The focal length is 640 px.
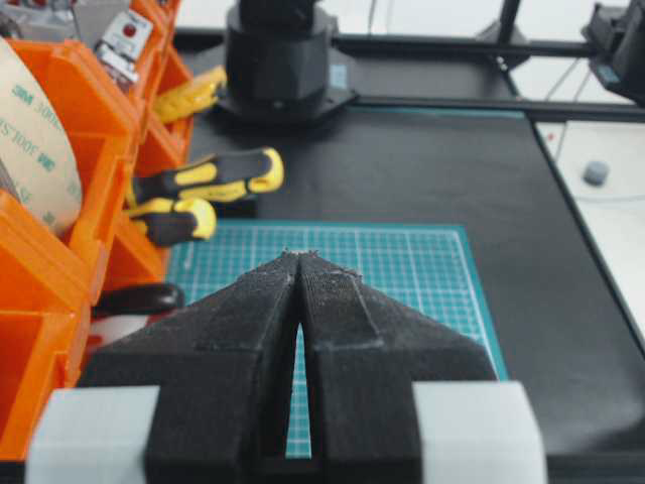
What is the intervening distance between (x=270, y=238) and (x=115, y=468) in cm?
53.8

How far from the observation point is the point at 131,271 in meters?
0.351

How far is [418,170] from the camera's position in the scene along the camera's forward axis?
68.7 centimetres

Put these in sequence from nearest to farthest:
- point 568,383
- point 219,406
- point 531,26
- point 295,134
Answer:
point 219,406 → point 568,383 → point 295,134 → point 531,26

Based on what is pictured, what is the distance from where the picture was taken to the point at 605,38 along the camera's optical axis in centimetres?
86.3

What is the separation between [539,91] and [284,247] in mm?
1592

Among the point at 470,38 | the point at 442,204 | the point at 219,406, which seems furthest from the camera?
the point at 470,38

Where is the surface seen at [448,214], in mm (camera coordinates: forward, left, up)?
(638, -138, 24)

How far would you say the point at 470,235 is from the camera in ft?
2.021

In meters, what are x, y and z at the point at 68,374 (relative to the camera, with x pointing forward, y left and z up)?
(0.205, 0.078, -0.044)

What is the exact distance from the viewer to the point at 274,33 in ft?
2.268

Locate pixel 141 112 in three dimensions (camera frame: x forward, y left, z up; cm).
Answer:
(30.9, 8.1, 6.1)

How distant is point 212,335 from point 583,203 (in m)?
1.839

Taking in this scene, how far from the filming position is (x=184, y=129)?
47.9cm

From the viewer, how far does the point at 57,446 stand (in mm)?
63

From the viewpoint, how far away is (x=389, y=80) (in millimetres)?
828

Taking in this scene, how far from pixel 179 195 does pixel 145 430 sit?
330mm

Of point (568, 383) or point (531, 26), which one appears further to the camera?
point (531, 26)

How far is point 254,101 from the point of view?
73.1 cm

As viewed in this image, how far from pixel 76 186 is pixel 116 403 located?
0.580 feet

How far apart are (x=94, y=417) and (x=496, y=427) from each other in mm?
41

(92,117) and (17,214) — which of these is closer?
(17,214)

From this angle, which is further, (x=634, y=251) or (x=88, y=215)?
(x=634, y=251)
